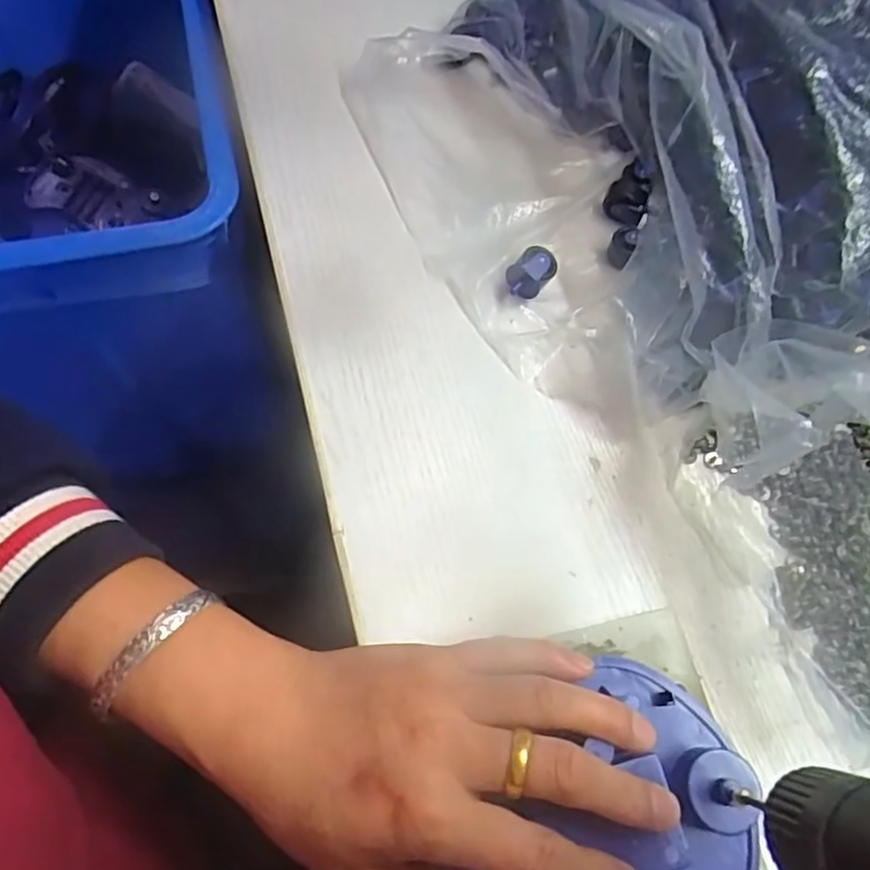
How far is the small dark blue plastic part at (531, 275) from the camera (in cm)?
34.7
